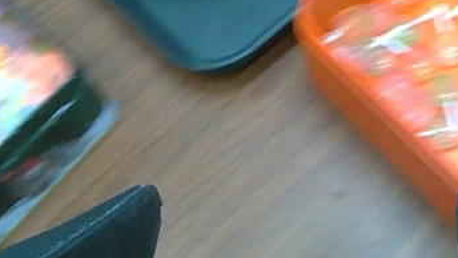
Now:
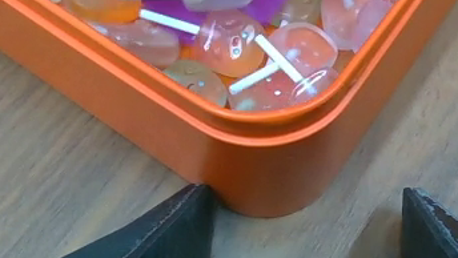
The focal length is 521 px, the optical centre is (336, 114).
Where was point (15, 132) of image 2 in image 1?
[378, 174]
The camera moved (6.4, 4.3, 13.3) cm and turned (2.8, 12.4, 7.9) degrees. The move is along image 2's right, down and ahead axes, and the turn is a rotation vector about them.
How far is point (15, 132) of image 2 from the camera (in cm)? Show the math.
Match in image 1: (378, 174)
Lens distortion: small
Corrected for the turn = (378, 174) rotated by (-2.8, -12.4, -7.9) degrees = (275, 202)
Disparity in x = 275 − 15 = 260 px
Pixels from centre = 275 − 336 = -61 px
Depth = (focal length × move right − pixels from centre × move ahead) ÷ disparity = (521 × 6.4 − (-61) × 13.3) ÷ 260 = (3334.4 − (-811.3)) ÷ 260 = 4145.7 ÷ 260 = 15.9 cm
